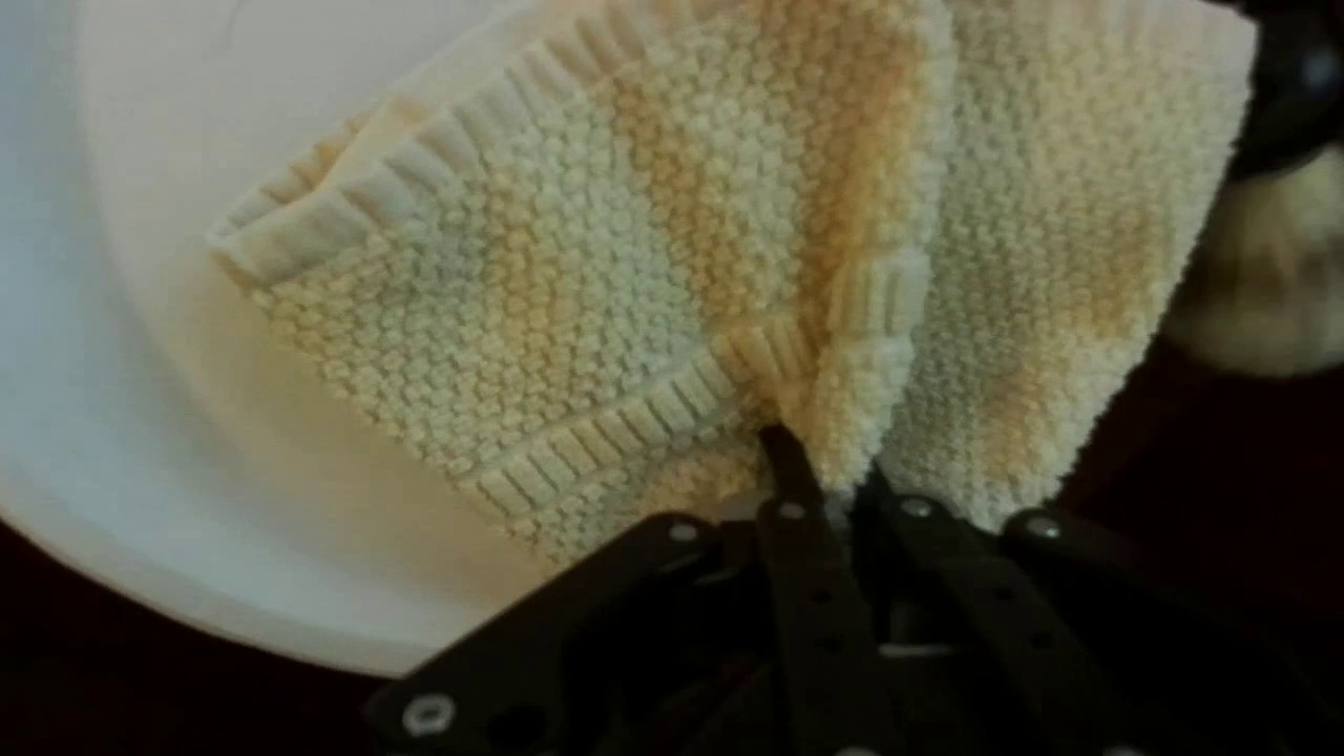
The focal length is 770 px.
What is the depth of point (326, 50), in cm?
14.5
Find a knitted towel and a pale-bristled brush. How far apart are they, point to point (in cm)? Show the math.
Knitted towel: at (590, 260), depth ≈ 15.3 cm
Pale-bristled brush: at (1257, 306), depth ≈ 18.6 cm
Offset in the image plane ≈ 15.7 cm
Depth offset = 18.6 − 15.3 = 3.3 cm
Distance = √(offset in the image plane² + depth offset²) = √(15.7² + 3.3²) = 16.0 cm
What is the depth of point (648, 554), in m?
0.114
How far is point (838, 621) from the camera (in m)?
0.092
